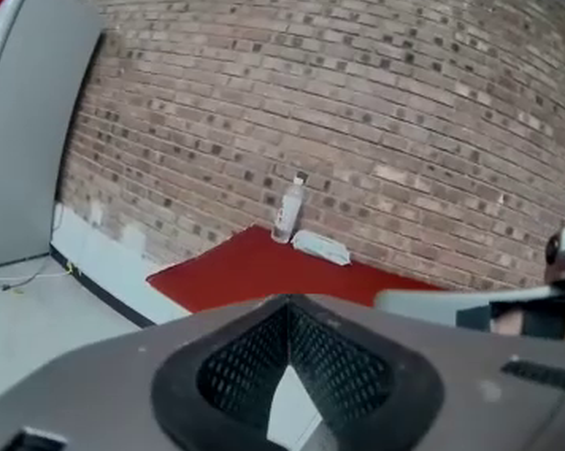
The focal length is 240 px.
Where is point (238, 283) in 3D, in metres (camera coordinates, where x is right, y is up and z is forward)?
(-0.086, -0.117, 0.480)

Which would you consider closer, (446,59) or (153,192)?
(446,59)

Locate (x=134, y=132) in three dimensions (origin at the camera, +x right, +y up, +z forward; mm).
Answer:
(-724, 425, 990)

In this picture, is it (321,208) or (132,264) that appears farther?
(132,264)

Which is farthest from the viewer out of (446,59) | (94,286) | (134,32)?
(94,286)

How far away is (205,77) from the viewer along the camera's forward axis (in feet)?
2.870

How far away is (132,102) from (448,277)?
161.5cm

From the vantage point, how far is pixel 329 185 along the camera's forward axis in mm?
870

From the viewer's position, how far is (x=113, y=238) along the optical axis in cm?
112.7

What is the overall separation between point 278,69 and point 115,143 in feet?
2.939

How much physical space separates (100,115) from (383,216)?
1.469m

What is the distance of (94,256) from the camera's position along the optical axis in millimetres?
1150

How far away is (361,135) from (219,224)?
2.166ft

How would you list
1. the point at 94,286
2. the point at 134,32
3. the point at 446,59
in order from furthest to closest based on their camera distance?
the point at 94,286
the point at 134,32
the point at 446,59

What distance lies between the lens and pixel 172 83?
90.8 centimetres

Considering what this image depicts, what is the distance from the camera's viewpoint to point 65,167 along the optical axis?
44.46 inches

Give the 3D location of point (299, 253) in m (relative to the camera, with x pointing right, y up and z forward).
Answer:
(0.053, -0.089, 0.772)

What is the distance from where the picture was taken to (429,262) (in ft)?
2.802

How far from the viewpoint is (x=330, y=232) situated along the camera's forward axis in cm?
90.3

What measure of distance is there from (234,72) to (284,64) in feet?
0.715

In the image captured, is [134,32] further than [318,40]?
Yes

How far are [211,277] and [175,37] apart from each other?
3.679 ft

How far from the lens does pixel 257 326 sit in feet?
0.336
